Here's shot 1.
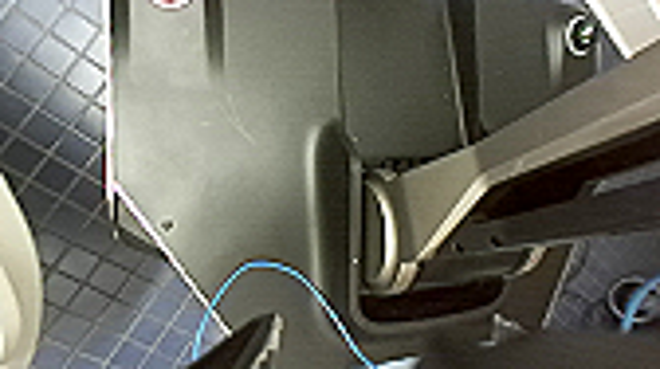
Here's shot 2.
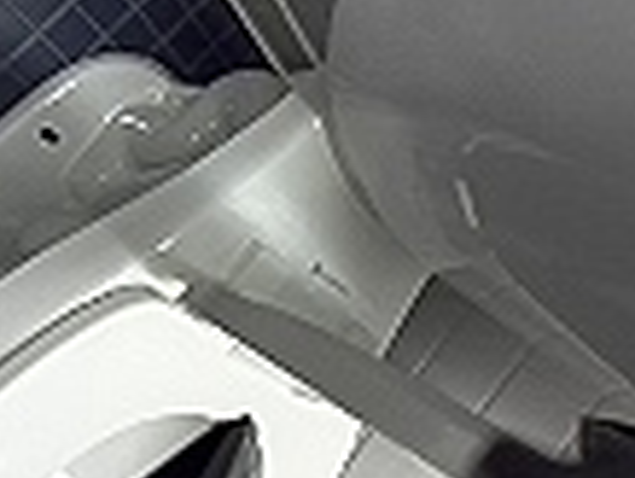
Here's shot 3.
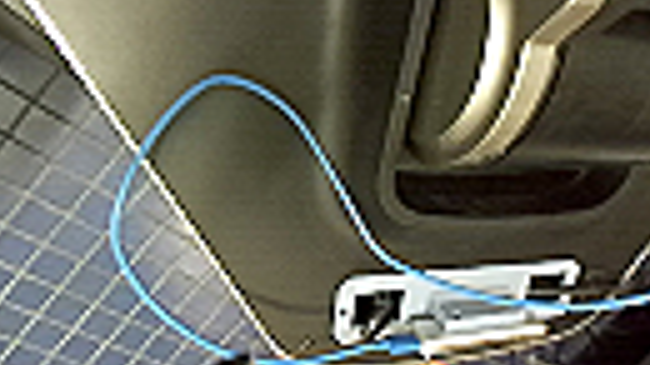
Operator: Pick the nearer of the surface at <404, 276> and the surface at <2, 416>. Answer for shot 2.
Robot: Of the surface at <404, 276> and the surface at <2, 416>, the camera is closer to the surface at <2, 416>.
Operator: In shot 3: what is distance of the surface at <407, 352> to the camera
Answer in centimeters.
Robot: The distance from the camera to the surface at <407, 352> comes out to 33.4 centimeters.
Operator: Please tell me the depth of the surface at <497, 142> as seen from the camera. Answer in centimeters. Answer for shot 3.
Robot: The z-distance from the camera to the surface at <497, 142> is 22.0 centimeters.
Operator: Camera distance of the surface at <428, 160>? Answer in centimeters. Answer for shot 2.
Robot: The camera is separated from the surface at <428, 160> by 31.5 centimeters.
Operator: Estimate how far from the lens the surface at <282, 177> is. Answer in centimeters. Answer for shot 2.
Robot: From where the picture was taken, the surface at <282, 177> is about 34.1 centimeters away.
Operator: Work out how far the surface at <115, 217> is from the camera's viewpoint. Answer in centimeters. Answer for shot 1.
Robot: From where the picture was taken, the surface at <115, 217> is about 33.0 centimeters away.
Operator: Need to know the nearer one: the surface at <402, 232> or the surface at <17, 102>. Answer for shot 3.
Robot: Out of the surface at <402, 232> and the surface at <17, 102>, closest to the camera is the surface at <402, 232>.
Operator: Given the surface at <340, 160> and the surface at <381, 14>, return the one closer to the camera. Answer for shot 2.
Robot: Of the surface at <340, 160> and the surface at <381, 14>, the shallower in depth is the surface at <381, 14>.
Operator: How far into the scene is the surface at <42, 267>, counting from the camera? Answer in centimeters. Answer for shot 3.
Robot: The camera is separated from the surface at <42, 267> by 58.0 centimeters.
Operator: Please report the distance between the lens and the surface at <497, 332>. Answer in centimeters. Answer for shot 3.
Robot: The depth of the surface at <497, 332> is 33.5 centimeters.
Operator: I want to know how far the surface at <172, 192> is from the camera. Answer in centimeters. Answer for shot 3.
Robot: The z-distance from the camera to the surface at <172, 192> is 25.4 centimeters.
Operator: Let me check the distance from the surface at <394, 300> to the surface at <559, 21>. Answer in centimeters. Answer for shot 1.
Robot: The straight-line distance between the surface at <394, 300> and the surface at <559, 21> is 44.9 centimeters.
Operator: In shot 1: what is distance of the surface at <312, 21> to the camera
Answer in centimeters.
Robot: In camera coordinates, the surface at <312, 21> has a depth of 37.6 centimeters.
